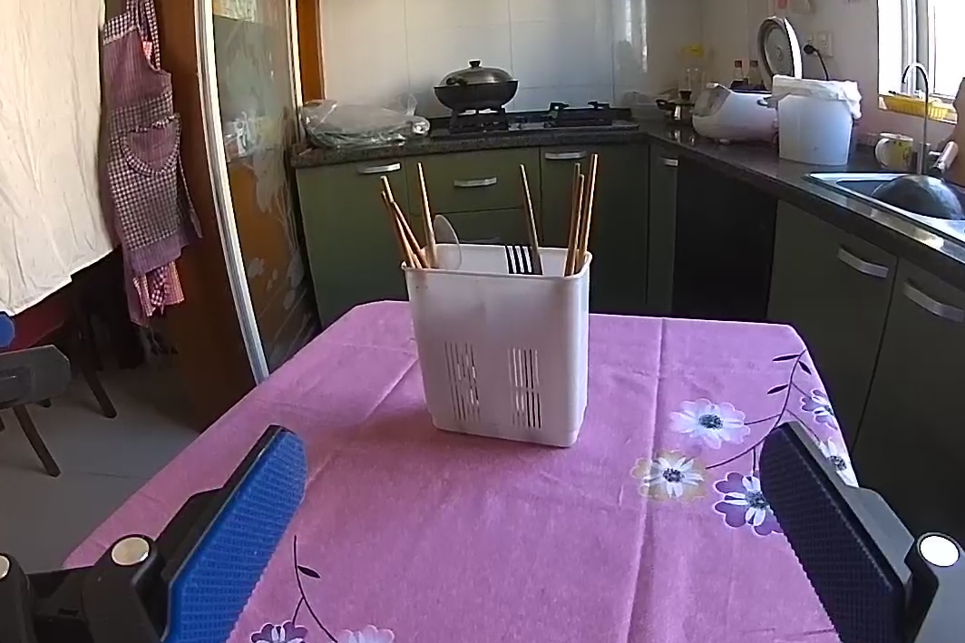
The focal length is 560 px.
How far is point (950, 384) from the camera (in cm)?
61.8
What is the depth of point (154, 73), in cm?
113.7
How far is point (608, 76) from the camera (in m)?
2.38
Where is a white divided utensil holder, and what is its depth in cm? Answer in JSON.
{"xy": [501, 342], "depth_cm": 43.2}
